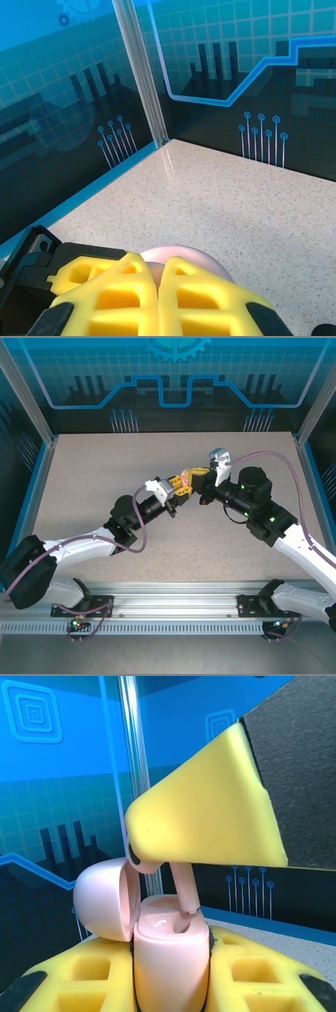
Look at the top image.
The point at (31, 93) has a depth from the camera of 66 cm.
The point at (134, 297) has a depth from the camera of 7 cm.
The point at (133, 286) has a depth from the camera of 7 cm.
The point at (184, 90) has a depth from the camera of 79 cm.
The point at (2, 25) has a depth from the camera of 58 cm.
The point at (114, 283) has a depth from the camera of 7 cm.
